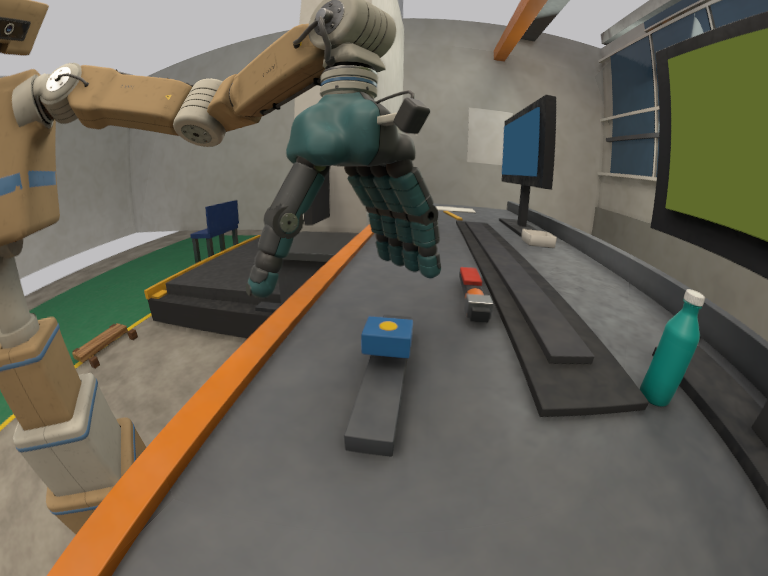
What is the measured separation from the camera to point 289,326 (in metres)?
0.517

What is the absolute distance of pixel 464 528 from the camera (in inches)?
8.11

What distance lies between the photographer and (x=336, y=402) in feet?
1.195

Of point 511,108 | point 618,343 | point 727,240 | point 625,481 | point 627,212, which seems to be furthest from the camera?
point 511,108

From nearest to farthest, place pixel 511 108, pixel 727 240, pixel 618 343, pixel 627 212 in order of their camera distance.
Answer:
pixel 727 240, pixel 618 343, pixel 627 212, pixel 511 108

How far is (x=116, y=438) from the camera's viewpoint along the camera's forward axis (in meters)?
0.598

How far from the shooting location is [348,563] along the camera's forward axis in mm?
176

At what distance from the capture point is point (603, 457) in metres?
0.255

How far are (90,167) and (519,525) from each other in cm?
887.7

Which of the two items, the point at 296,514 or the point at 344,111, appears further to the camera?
the point at 344,111

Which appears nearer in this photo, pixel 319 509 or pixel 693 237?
pixel 319 509

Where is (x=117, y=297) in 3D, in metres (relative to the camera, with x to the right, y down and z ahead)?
(-3.049, 0.109, 2.659)

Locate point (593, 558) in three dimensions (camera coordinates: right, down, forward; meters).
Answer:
(0.179, 0.231, 0.150)

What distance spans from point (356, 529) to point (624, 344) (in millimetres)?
568

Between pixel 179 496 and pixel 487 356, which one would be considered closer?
pixel 179 496

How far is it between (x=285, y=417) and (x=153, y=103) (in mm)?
539

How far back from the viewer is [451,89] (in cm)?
462.0

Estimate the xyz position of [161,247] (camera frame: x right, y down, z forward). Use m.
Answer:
(-4.211, -0.766, 4.839)

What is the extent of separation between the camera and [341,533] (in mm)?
203

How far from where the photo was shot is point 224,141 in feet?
17.937

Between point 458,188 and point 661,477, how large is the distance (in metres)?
5.524

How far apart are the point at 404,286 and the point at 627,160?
5.224 metres

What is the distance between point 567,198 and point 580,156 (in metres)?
0.867
